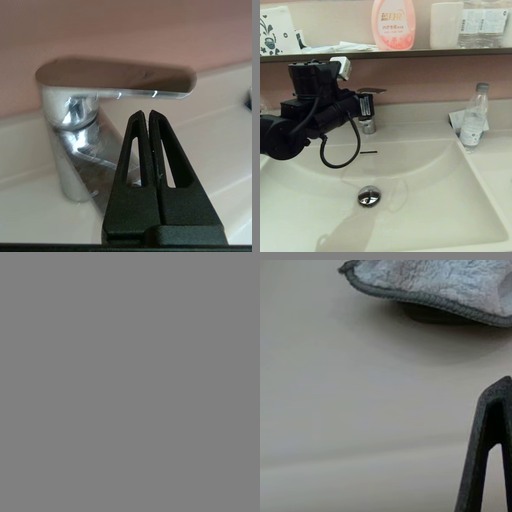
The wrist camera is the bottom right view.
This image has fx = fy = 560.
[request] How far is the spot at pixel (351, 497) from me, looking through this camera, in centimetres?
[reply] About 21.2 cm from the camera.
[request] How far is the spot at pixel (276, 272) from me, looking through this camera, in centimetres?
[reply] About 35.0 cm from the camera.
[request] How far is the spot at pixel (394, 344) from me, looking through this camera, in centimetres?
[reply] About 27.8 cm from the camera.
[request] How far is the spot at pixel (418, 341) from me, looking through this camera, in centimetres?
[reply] About 27.6 cm from the camera.
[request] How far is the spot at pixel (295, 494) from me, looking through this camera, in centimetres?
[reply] About 21.6 cm from the camera.
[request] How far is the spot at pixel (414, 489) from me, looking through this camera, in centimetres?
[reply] About 20.9 cm from the camera.
